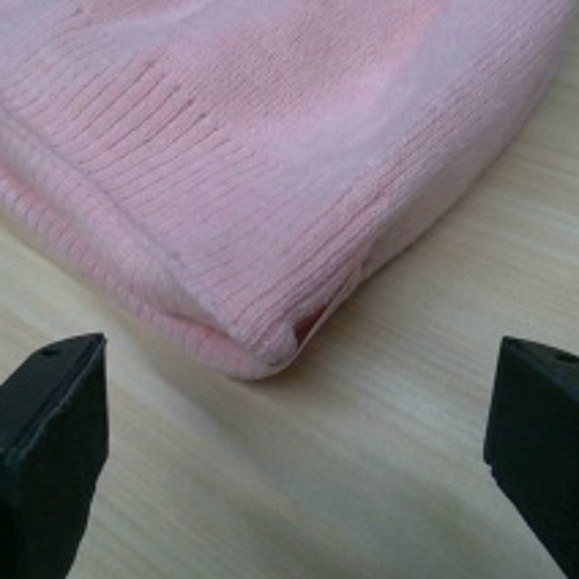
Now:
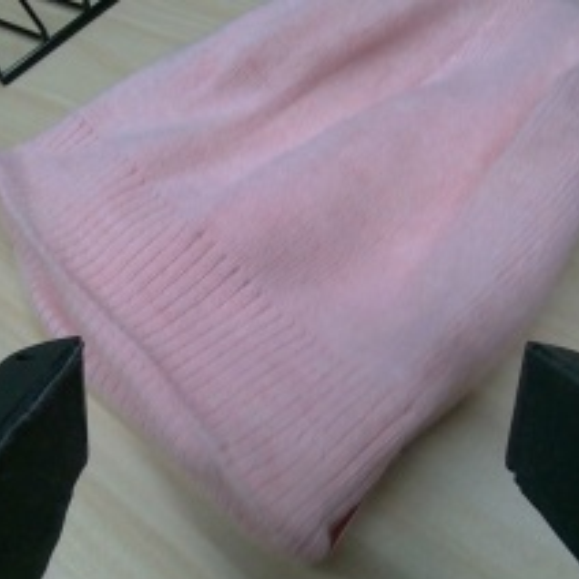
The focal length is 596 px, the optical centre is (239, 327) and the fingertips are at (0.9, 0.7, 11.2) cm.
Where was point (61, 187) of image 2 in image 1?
[0, 34]
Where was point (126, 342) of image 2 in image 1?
[70, 173]
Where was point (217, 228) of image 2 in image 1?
[169, 56]
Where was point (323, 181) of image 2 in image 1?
[285, 5]
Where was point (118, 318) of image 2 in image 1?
[62, 153]
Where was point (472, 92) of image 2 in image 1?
out of view
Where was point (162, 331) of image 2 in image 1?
[111, 167]
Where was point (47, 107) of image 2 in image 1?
out of view
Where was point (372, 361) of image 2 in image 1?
[339, 166]
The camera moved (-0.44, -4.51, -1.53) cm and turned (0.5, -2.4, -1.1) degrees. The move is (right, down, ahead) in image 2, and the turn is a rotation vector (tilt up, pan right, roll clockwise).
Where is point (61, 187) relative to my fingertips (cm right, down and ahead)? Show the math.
Same point in image 1: (0, 34)
Lens distortion: small
Without the rotation = (0, 34) rotated by (-0.5, 2.4, 1.1) degrees = (35, 41)
Shift in y = 41 - 187 = -146 px
Pixels from centre = 41 - 327 = -286 px
Depth = (focal length · move down - pixels from centre · move ahead) / shift = (596 · (-4.51) - (-286) · (-1.53)) / (-146) = (-2687.96 - 437.58) / (-146) = -3125.54 / (-146) = 21.4 cm
Right of the camera = (x - centre x) · depth / focal length = (61 - 239) · 21.4 / 596 = -6.4 cm
Down from the camera = (y - centre y) · depth / focal length = (187 - 327) · 21.4 / 596 = -5.0 cm
Offset = (right, down, depth) - fingertips = (-6.4, -5.0, 21.4) - (0.9, 0.7, 11.2) = (-7.3, -5.7, 10.2) cm
Would closing now pinch that exact spot? no
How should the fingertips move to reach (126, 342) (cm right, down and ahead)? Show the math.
Same point in image 1: (70, 173)
Lens distortion: small
Without the rotation = (70, 173) rotated by (-0.5, 2.4, 1.1) degrees = (100, 177)
Shift in y = 177 - 342 = -165 px
Pixels from centre = 177 - 327 = -150 px
Depth = (focal length · move down - pixels from centre · move ahead) / shift = (596 · (-4.51) - (-150) · (-1.53)) / (-165) = (-2687.96 - 229.5) / (-165) = -2917.46 / (-165) = 17.7 cm
Right of the camera = (x - centre x) · depth / focal length = (126 - 239) · 17.7 / 596 = -3.4 cm
Down from the camera = (y - centre y) · depth / focal length = (342 - 327) · 17.7 / 596 = 0.4 cm
Offset = (right, down, depth) - fingertips = (-3.4, 0.4, 17.7) - (0.9, 0.7, 11.2) = (-4.3, -0.3, 6.5) cm
Would closing now pinch that exact spot? no
